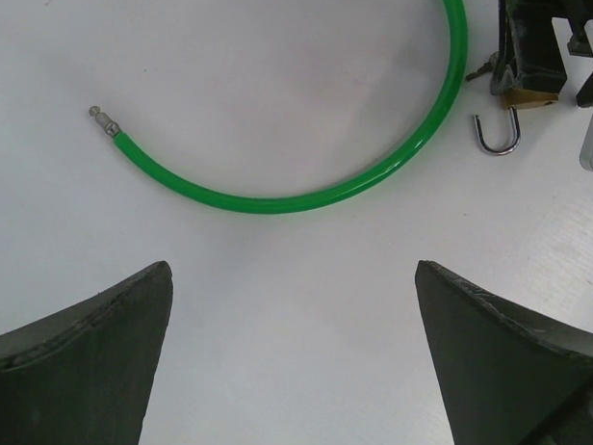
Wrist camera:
Work out how far point x=461, y=171 is from point x=333, y=29. Give it in inches.
=> 5.9
depth from camera for point x=130, y=411
Give it in inches.
=> 4.4
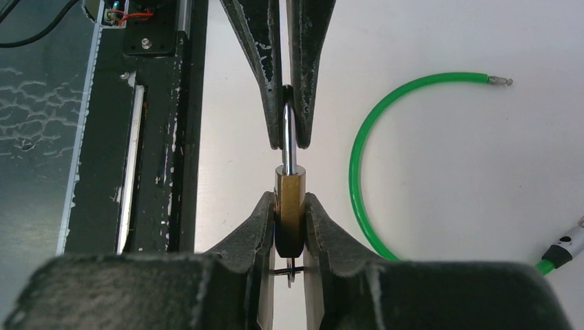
Work out how far point x=315, y=160 is from point x=167, y=69. Give it in inches.
=> 9.4
depth from camera for point x=167, y=69
Give it in inches.
=> 16.0
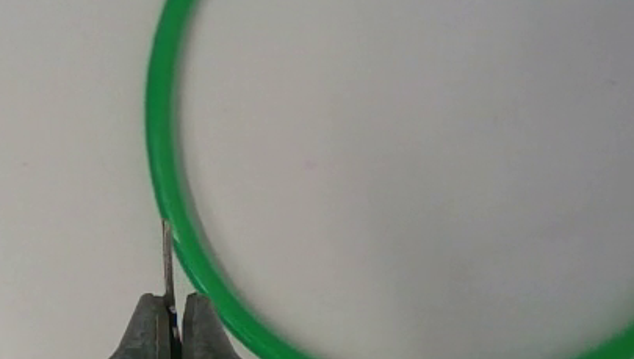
Work out how far point x=525, y=304 is from point x=224, y=152. Give it in inches.
=> 6.0
depth from camera for point x=467, y=298
Give it in inches.
=> 12.6
